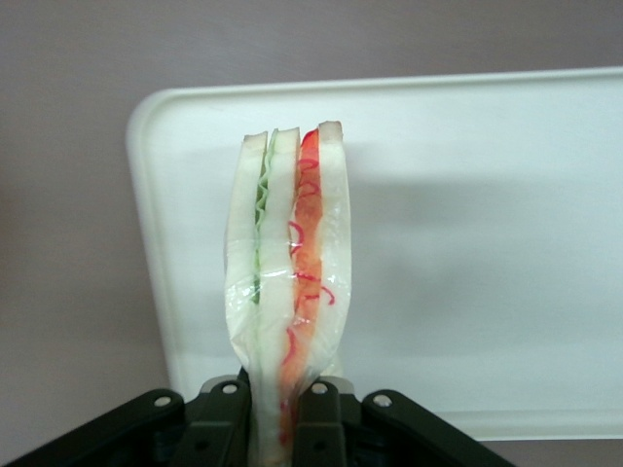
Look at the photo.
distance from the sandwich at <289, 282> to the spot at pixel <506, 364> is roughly 24 centimeters
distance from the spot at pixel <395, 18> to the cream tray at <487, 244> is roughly 16 centimeters
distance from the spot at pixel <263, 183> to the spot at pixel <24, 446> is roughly 35 centimeters
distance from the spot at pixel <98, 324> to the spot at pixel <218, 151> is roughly 17 centimeters
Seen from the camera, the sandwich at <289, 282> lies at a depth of 13 centimeters.
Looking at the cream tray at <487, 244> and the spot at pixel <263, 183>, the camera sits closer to the spot at pixel <263, 183>.
